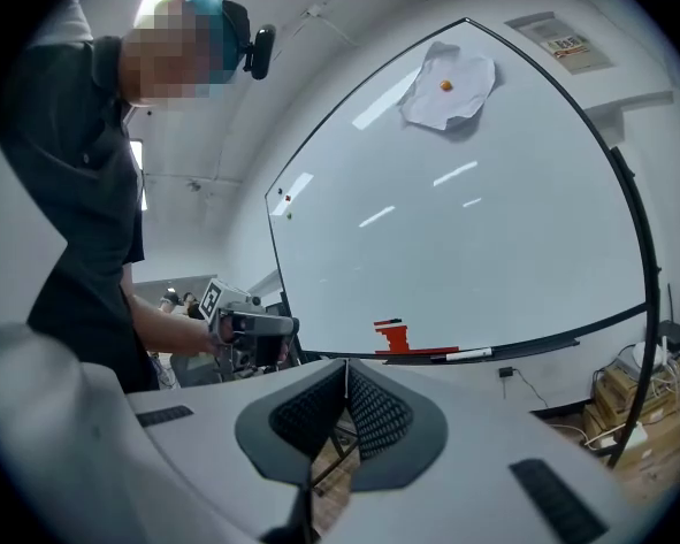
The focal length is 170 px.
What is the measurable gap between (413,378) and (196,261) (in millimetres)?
4123

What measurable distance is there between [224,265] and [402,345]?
158.93 inches

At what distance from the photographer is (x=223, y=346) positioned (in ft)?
0.772

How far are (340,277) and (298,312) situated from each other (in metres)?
0.337

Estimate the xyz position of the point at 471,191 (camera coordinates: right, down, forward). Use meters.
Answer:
(0.282, -0.177, 0.300)

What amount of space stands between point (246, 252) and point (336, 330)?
2.360 meters

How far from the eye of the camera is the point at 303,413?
6.3cm

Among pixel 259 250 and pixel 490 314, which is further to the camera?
pixel 259 250

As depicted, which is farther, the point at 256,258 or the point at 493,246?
the point at 256,258

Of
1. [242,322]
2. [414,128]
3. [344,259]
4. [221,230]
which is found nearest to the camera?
[242,322]

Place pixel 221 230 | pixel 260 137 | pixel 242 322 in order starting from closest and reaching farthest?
pixel 242 322 < pixel 260 137 < pixel 221 230

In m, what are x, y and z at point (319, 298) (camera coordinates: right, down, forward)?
(-0.083, 0.105, 0.687)

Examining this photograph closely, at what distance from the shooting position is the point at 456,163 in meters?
0.310

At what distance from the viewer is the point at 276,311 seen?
5.667 feet

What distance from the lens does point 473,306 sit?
321mm

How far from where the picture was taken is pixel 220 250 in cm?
339.4

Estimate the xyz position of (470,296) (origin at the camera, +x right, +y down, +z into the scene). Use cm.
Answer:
(28.8, 5.3, 32.6)

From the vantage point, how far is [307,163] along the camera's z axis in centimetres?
66.7

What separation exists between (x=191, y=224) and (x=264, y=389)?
4.124m

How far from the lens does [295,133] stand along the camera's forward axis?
1.468 metres

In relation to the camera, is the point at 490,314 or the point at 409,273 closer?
the point at 490,314

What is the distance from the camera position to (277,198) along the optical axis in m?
0.853

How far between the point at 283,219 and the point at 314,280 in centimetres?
36.6
